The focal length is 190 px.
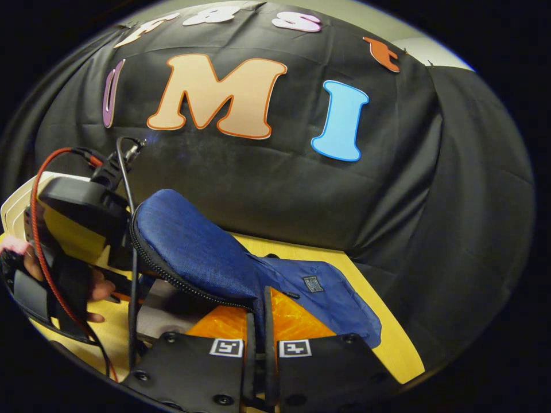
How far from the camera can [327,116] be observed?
489 mm

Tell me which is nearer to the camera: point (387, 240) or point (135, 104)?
point (135, 104)

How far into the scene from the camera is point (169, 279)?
80mm

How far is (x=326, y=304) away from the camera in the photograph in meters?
0.296

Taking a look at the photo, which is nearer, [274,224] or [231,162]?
[231,162]

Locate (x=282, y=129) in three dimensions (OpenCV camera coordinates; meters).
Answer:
(0.024, -0.253, 0.493)

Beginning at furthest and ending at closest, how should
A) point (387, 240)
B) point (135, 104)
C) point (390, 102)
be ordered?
point (387, 240)
point (390, 102)
point (135, 104)

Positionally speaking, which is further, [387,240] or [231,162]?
[387,240]

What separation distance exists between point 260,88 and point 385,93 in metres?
0.476

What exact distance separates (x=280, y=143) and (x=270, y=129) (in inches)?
2.21

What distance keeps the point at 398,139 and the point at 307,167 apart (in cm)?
39.6

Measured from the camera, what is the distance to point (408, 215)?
0.641 metres

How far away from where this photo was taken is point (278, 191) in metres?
0.565

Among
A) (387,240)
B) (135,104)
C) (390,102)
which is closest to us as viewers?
(135,104)

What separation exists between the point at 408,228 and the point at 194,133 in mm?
919

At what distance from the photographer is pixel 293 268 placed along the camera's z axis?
37.0cm

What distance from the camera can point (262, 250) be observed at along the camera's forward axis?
556 mm

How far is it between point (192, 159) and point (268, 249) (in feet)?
1.310

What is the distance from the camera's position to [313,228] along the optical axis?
623 millimetres

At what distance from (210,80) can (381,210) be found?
0.763 m

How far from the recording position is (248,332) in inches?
2.91

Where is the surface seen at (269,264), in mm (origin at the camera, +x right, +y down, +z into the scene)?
(-11, 128, 343)

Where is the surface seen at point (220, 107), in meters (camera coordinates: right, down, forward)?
(-0.152, -0.326, 0.446)
